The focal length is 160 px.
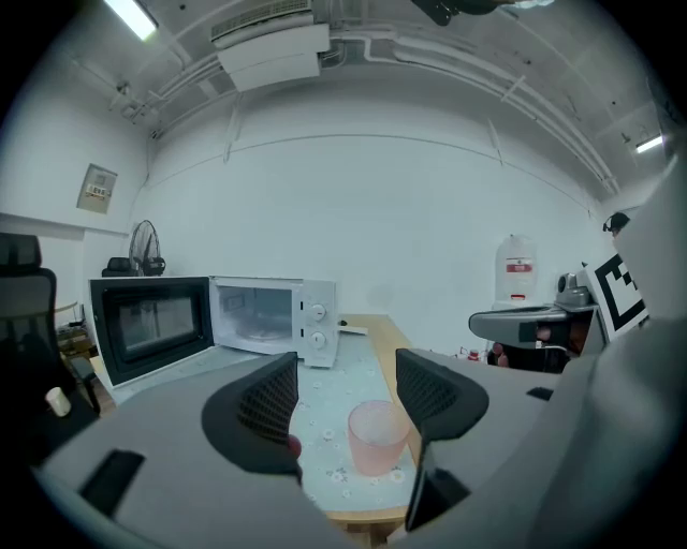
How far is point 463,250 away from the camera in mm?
1018

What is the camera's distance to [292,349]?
436 mm

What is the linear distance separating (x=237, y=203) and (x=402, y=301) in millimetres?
1442

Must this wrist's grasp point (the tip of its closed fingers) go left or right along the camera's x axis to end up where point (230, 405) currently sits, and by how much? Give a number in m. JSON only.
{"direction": "left", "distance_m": 0.043}

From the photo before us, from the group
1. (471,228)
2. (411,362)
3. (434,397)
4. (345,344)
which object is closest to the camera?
(434,397)

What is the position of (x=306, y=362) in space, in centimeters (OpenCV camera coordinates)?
(-10.5, 24.4, 40.4)

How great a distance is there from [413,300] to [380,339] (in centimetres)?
51.1

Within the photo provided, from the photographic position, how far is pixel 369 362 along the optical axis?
45.3 cm

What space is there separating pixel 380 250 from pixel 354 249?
17.1cm

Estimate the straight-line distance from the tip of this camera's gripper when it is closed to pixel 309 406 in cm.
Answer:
28.2

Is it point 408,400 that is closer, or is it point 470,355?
point 408,400

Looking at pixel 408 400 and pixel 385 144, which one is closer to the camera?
pixel 408 400

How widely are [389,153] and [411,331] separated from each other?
1.33 m

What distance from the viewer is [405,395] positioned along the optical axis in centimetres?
7.7

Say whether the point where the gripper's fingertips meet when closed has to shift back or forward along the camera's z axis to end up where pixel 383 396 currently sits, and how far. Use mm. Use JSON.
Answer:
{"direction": "forward", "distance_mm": 197}

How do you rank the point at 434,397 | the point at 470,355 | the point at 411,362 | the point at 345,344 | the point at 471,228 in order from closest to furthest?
the point at 434,397 → the point at 411,362 → the point at 345,344 → the point at 470,355 → the point at 471,228

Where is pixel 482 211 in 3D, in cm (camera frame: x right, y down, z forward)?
(109.3, -49.8, 101.1)

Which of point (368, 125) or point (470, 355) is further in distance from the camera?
point (368, 125)

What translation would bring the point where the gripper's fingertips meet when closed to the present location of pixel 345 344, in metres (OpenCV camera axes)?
(-0.007, 0.214, 0.472)

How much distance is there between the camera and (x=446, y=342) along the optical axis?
1.01 m

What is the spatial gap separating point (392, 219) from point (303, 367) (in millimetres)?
1003

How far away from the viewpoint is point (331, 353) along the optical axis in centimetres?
40.7

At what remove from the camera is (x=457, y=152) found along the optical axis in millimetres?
1030

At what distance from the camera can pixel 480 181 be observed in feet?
3.33

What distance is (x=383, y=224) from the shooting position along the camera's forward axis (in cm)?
105.0

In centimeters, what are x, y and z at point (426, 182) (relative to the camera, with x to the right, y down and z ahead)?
(61.1, -68.4, 104.1)

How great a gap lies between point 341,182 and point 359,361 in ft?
3.63
